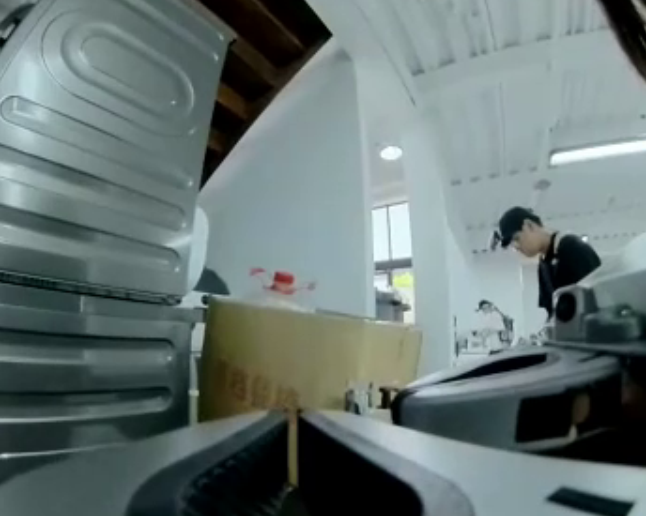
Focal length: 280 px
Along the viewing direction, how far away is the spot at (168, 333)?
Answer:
1.6 ft.
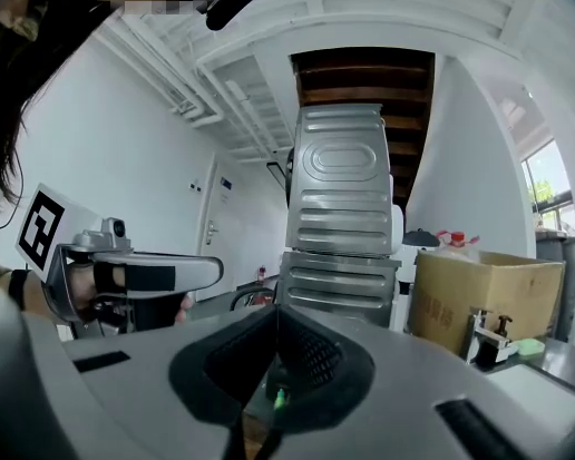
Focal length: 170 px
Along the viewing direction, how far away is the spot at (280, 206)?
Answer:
14.3 ft.
